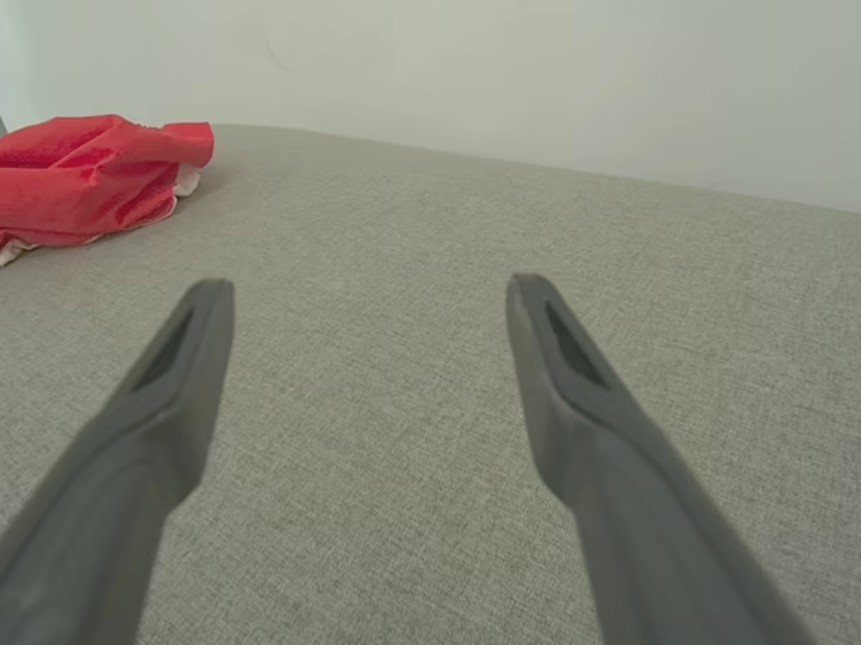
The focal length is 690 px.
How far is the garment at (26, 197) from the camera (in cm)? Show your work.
Actual size ≈ 7.1 cm
Opposite edges: (7, 135), (43, 248)
Apparent size = √((43 - 7)² + (248 - 135)²) = 119 px
Distance from the camera = focal length × actual size / apparent size = 690 × 7.1 / 119 = 41.2 cm
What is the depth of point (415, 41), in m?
0.636
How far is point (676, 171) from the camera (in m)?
0.550
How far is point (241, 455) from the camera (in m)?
0.244
